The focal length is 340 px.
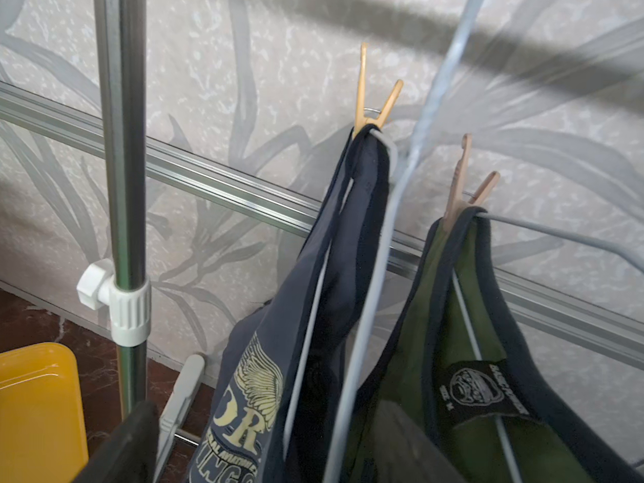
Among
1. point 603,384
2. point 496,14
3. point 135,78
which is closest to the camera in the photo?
point 135,78

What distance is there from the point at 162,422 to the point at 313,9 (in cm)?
53.5

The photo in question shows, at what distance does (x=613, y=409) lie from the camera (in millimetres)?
502

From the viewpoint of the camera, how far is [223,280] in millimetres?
504

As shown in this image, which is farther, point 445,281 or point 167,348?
point 167,348

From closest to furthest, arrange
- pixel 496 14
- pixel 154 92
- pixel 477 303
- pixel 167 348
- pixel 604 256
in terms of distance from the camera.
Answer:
pixel 477 303, pixel 496 14, pixel 154 92, pixel 604 256, pixel 167 348

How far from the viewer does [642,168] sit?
341 millimetres

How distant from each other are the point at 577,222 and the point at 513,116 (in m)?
0.122

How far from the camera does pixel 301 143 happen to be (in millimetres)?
369

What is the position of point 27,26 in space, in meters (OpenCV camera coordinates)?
(-0.335, -0.229, 0.330)

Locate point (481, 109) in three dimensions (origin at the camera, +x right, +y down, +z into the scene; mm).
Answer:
(138, -110, 329)

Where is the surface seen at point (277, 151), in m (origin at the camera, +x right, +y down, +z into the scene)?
(-0.051, -0.094, 0.377)

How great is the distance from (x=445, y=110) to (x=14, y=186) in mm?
603

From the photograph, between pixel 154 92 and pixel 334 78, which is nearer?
pixel 334 78

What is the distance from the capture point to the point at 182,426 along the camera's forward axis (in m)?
0.529

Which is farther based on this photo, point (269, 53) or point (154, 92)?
point (154, 92)

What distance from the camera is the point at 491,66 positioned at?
30.9 centimetres

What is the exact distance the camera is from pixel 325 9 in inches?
11.68

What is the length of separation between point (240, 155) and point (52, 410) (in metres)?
0.464

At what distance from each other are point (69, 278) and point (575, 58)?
0.726 metres

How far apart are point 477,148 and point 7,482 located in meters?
0.673

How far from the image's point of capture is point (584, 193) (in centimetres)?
36.0

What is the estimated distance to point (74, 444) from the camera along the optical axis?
460mm
